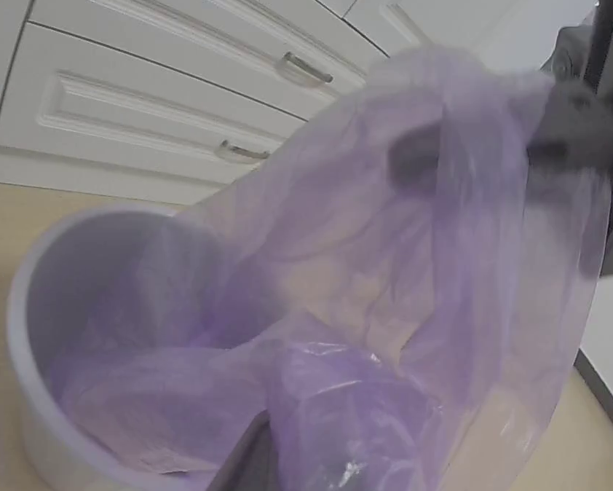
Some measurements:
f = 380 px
Measure the straight-line distance from the surface at (220, 58) to the surface at (101, 23).
(1) 8.4 centimetres
(2) 17.2 centimetres
(2)
Measure the straight-line distance from the surface at (77, 122) to the surface at (31, 141).
(1) 7.1 centimetres
(2) 11.0 centimetres
(1)
Measure the straight-line distance from the surface at (19, 284) to the surface at (108, 57).
(1) 21.4 centimetres
(2) 8.0 centimetres
(3) 13.1 centimetres
(4) 35.2 centimetres
(4)
Which lies at a shorter distance from the camera: the surface at (108, 57) or the surface at (220, 58)?
(1) the surface at (220, 58)
(2) the surface at (108, 57)
(2)
Camera-wise, the surface at (77, 122) or the surface at (101, 23), which is closer?
(1) the surface at (77, 122)
(2) the surface at (101, 23)
(2)
Guess how far the surface at (8, 13) is from the lens.
(1) 7.0 centimetres
(2) 14.4 centimetres
(3) 29.6 centimetres
(3)
How much distance separates the camera from the surface at (31, 141)?
(1) 21.0 centimetres
(2) 90.1 centimetres
(3) 10.1 centimetres
(4) 43.5 centimetres
(4)
